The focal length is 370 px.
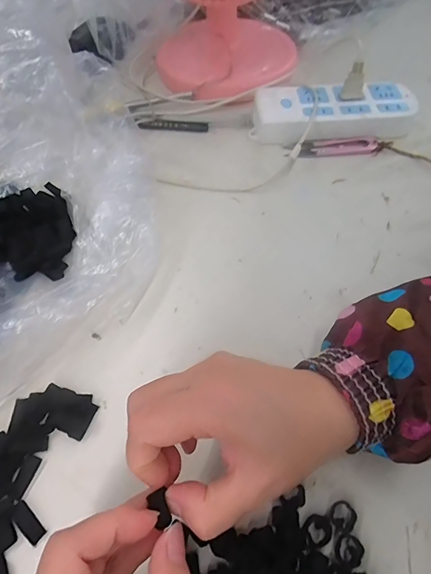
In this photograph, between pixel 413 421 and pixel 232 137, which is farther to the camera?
pixel 232 137

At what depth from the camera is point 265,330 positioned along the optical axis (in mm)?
302

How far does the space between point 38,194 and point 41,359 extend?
16.6cm

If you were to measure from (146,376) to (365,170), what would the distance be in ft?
1.024

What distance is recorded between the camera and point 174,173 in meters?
0.395

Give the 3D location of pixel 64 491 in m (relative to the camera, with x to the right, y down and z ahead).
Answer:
(-0.098, 0.132, 0.241)

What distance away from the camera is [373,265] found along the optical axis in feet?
1.097

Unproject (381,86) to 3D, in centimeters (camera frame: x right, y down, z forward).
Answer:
(19.6, -23.6, 43.4)

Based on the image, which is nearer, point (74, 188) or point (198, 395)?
point (198, 395)

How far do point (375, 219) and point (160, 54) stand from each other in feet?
1.236

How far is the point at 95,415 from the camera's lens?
267 millimetres

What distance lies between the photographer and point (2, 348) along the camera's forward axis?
0.785ft

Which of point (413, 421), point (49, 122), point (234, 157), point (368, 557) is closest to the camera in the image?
point (413, 421)

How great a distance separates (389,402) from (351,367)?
2.5 cm

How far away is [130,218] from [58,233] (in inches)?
2.88

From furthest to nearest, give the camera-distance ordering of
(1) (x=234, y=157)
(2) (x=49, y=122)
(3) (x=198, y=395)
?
(1) (x=234, y=157) > (2) (x=49, y=122) > (3) (x=198, y=395)

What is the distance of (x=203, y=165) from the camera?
0.405m

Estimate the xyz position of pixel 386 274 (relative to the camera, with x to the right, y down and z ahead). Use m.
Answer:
(0.152, -0.011, 0.328)

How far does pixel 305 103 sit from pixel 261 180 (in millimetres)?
117

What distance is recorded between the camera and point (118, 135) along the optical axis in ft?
1.256

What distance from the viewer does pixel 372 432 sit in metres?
0.191

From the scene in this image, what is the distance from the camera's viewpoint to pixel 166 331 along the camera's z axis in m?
0.306

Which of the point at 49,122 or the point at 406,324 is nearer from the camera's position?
the point at 406,324
